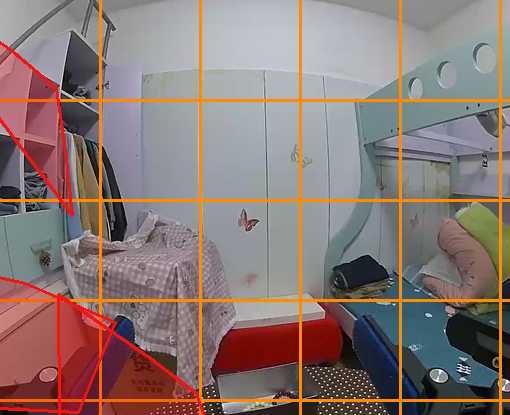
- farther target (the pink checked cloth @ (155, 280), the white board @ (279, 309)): the white board
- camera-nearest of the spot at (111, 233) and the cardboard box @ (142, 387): the cardboard box @ (142, 387)
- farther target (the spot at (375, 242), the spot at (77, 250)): the spot at (375, 242)
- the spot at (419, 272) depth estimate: 1.49 m
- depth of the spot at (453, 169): 1.80 m
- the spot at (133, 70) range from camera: 1.47 m
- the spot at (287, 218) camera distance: 1.71 m
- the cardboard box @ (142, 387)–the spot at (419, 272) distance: 1.69 m
